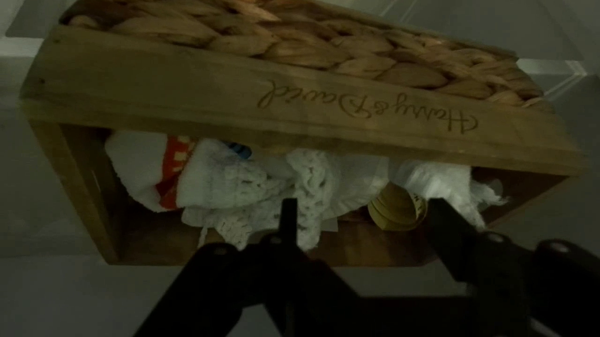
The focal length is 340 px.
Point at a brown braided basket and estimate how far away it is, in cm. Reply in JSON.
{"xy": [290, 32], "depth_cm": 19.1}
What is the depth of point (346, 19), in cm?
22.3
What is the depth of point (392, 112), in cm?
18.1
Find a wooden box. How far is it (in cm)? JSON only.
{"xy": [111, 81], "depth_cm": 13.7}
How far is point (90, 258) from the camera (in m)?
0.558
